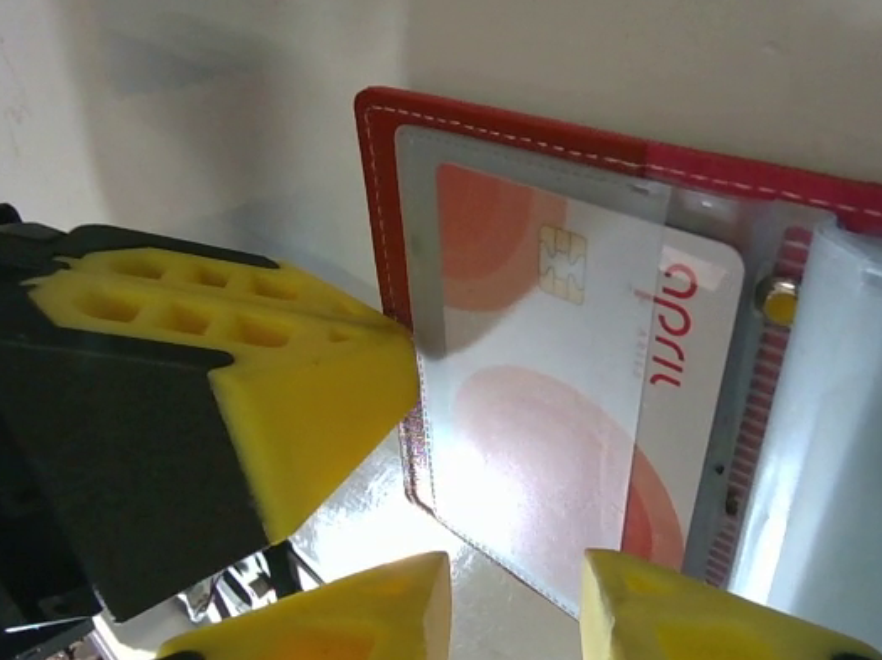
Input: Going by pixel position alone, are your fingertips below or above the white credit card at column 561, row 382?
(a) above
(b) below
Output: b
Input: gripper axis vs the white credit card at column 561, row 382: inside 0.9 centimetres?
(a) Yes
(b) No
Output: b
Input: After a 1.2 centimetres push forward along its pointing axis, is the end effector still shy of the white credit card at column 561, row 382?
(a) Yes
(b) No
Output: a
